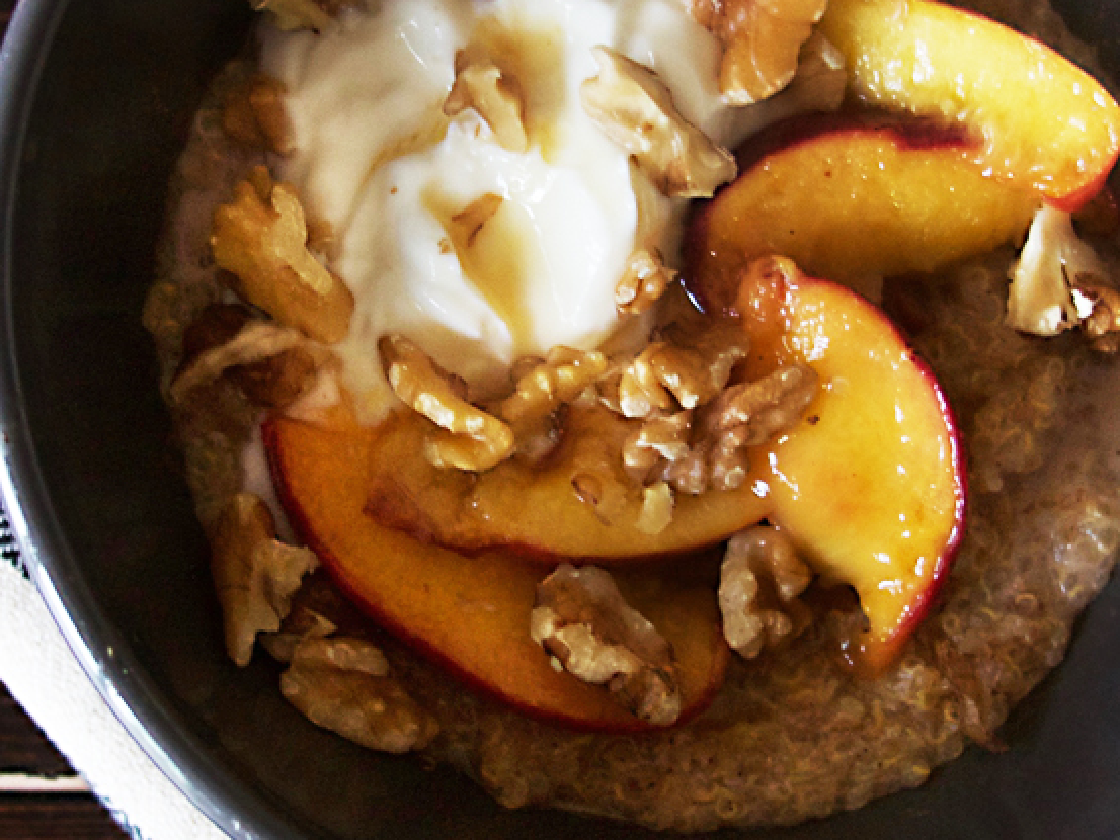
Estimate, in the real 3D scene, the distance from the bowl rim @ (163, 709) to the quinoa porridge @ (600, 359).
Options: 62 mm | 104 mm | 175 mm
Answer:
62 mm
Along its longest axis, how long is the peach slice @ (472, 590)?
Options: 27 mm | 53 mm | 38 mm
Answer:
53 mm
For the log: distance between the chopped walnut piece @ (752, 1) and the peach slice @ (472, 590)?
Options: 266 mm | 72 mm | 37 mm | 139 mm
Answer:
72 mm
